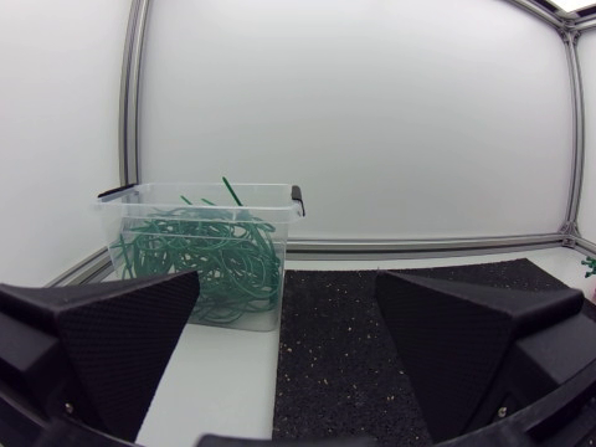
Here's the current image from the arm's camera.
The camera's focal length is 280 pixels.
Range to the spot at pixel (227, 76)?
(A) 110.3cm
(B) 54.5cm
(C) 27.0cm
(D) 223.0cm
(B) 54.5cm
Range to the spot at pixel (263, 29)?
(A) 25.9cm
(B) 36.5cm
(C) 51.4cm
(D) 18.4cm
(C) 51.4cm
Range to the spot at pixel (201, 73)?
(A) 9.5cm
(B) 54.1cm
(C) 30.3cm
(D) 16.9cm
(B) 54.1cm
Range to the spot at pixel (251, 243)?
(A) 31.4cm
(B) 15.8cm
(A) 31.4cm
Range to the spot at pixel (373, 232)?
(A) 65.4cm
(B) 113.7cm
(A) 65.4cm
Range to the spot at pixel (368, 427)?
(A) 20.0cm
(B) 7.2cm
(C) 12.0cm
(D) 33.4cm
(A) 20.0cm
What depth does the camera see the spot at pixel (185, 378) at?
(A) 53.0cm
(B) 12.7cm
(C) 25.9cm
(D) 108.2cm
(C) 25.9cm
